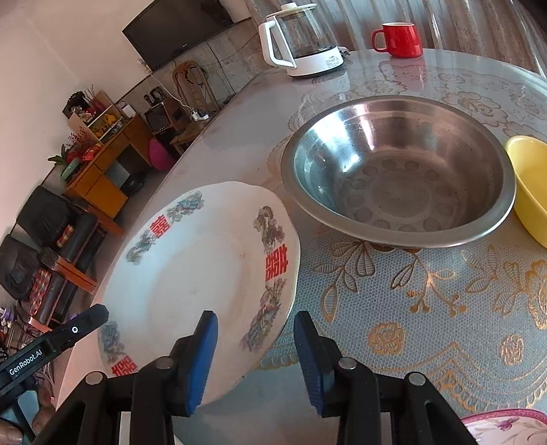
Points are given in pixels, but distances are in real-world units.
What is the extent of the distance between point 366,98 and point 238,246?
7.28 inches

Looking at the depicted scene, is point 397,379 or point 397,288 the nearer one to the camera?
point 397,379

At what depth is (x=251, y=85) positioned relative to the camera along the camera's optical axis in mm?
578

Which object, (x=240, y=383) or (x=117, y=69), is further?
(x=117, y=69)

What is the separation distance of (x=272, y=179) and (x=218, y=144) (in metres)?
0.174

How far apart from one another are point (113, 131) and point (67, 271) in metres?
1.686

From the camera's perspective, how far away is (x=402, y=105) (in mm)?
184

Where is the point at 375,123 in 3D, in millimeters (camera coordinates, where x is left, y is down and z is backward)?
(-97, -96, -203)

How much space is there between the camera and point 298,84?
44.7 cm

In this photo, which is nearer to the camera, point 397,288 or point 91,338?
point 397,288

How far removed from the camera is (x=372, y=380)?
6.2cm

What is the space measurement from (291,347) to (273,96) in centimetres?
45.6

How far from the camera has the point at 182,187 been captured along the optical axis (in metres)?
0.336

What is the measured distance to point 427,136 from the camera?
0.182 metres

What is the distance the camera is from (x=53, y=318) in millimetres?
1555

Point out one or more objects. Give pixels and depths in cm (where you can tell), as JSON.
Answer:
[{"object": "white kettle", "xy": [300, 42]}, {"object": "steel bowl", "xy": [398, 175], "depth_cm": 19.5}, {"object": "red mug", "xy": [400, 40]}, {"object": "yellow bowl", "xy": [543, 191]}]

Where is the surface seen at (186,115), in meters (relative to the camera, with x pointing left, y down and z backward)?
(0.836, -1.093, -2.124)

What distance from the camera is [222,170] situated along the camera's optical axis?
1.035ft
